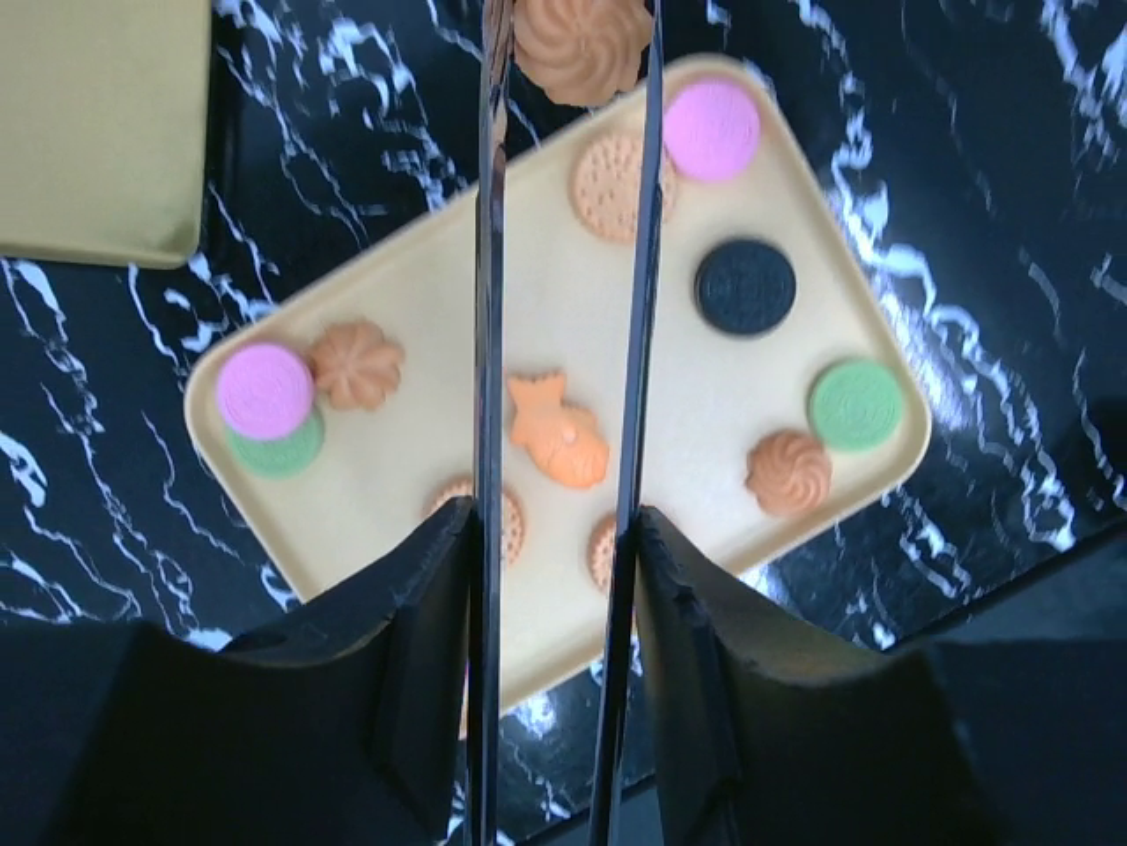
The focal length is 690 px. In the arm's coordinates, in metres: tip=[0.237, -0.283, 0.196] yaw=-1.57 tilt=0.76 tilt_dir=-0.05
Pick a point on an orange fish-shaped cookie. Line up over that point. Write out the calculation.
Orange fish-shaped cookie: at (557, 432)
Going straight down, the gripper lands at: (544, 433)
Gap right in the picture ≈ 0.006 m
Gap up in the picture ≈ 0.001 m
Picture right, in the arm's axes = (cos(yaw), sin(yaw)) = (cos(-1.57), sin(-1.57)) = (0.001, -1.000)
Picture up, in the arm's axes = (-sin(yaw), cos(yaw)) = (1.000, 0.001)
Move = gap right · picture right + gap up · picture up = 0.006 · (0.001, -1.000) + 0.001 · (1.000, 0.001) = (0.001, -0.006) m
Target = tip + move = (0.237, -0.283) + (0.001, -0.006) = (0.238, -0.289) m
Length of the move = √(0.001² + (-0.006)²) = 0.006 m
Lined up before the move (within 0.02 m)? 0.006 < 0.02, so yes
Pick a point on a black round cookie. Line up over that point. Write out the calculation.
Black round cookie: at (745, 281)
Going straight down, the gripper lands at: (544, 433)
Gap right in the picture ≈ 0.092 m
Gap up in the picture ≈ 0.071 m
Picture right, in the arm's axes = (cos(yaw), sin(yaw)) = (cos(-1.57), sin(-1.57)) = (0.001, -1.000)
Picture up, in the arm's axes = (-sin(yaw), cos(yaw)) = (1.000, 0.001)
Move = gap right · picture right + gap up · picture up = 0.092 · (0.001, -1.000) + 0.071 · (1.000, 0.001) = (0.071, -0.092) m
Target = tip + move = (0.237, -0.283) + (0.071, -0.092) = (0.308, -0.375) m
Length of the move = √(0.071² + (-0.092)²) = 0.116 m
Lined up before the move (within 0.02 m)? 0.116 ≥ 0.02, so no
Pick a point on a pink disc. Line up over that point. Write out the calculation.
Pink disc: at (710, 127)
Going straight down, the gripper lands at: (544, 433)
Gap right in the picture ≈ 0.074 m
Gap up in the picture ≈ 0.139 m
Picture right, in the arm's axes = (cos(yaw), sin(yaw)) = (cos(-1.57), sin(-1.57)) = (0.001, -1.000)
Picture up, in the arm's axes = (-sin(yaw), cos(yaw)) = (1.000, 0.001)
Move = gap right · picture right + gap up · picture up = 0.074 · (0.001, -1.000) + 0.139 · (1.000, 0.001) = (0.139, -0.074) m
Target = tip + move = (0.237, -0.283) + (0.139, -0.074) = (0.376, -0.357) m
Length of the move = √(0.139² + (-0.074)²) = 0.157 m
Lined up before the move (within 0.02 m)? 0.157 ≥ 0.02, so no
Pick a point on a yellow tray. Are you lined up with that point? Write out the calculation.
Yellow tray: at (722, 392)
Going straight down, the gripper lands at: (544, 433)
Gap right in the picture ≈ 0.086 m
Gap up in the picture ≈ 0.019 m
Picture right, in the arm's axes = (cos(yaw), sin(yaw)) = (cos(-1.57), sin(-1.57)) = (0.001, -1.000)
Picture up, in the arm's axes = (-sin(yaw), cos(yaw)) = (1.000, 0.001)
Move = gap right · picture right + gap up · picture up = 0.086 · (0.001, -1.000) + 0.019 · (1.000, 0.001) = (0.019, -0.086) m
Target = tip + move = (0.237, -0.283) + (0.019, -0.086) = (0.256, -0.369) m
Length of the move = √(0.019² + (-0.086)²) = 0.088 m
Lined up (within 0.02 m)? 0.088 ≥ 0.02, so no
